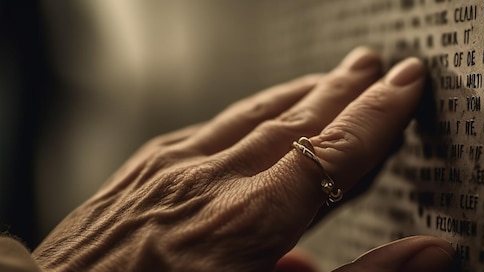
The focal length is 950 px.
Q: Length of the silver ring located at [327, 180], in m? A rough figure will do.
A: 0.02 m.
Q: How far from the camera would you say the silver ring located at [327, 180] is, in m? A rough figure will do.
A: 0.26 m.
